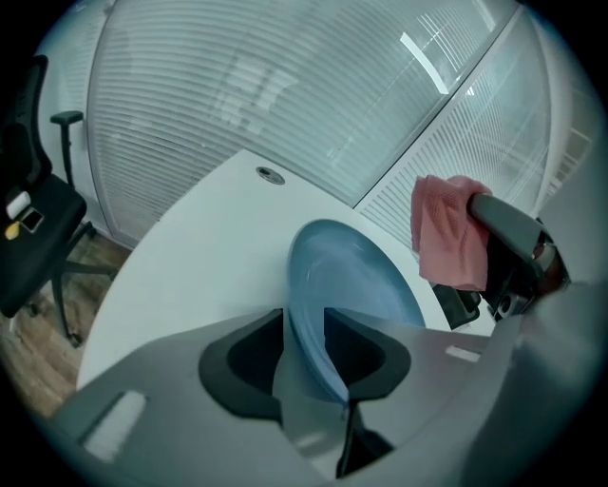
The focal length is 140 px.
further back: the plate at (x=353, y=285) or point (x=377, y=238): point (x=377, y=238)
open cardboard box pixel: not in view
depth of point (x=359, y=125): 0.305 m
